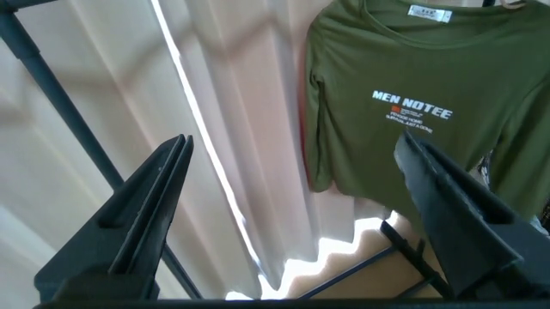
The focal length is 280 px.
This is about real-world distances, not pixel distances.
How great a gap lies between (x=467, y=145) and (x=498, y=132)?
4.9 cm

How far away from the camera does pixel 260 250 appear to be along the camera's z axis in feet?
2.986

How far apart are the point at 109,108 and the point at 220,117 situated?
21.1 centimetres

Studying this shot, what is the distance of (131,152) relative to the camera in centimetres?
59.9

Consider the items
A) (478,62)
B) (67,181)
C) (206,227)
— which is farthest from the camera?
(206,227)

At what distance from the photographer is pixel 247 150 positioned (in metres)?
0.703

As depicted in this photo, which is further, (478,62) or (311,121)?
(311,121)

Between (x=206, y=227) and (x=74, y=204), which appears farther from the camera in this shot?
(x=206, y=227)

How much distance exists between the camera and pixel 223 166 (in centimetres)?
65.1

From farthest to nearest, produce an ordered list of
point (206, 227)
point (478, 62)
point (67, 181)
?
point (206, 227) > point (67, 181) > point (478, 62)

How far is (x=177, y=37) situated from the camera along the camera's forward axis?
459mm

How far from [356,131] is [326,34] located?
8.54 inches

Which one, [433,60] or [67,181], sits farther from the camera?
[67,181]

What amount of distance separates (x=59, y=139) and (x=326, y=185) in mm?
660

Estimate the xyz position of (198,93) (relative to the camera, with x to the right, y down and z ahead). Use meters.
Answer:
(-0.131, -0.117, 0.522)

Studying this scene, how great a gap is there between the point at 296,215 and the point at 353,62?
53.2 cm

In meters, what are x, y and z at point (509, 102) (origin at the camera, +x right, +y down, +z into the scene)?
(0.349, -0.079, 0.396)

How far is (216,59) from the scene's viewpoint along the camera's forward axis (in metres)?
0.547

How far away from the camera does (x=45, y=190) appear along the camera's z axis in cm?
55.5

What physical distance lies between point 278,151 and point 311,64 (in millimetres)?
237

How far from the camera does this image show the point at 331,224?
3.500 feet

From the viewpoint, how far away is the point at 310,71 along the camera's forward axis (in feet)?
1.927

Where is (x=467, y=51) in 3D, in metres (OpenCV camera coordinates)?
(0.287, -0.153, 0.396)
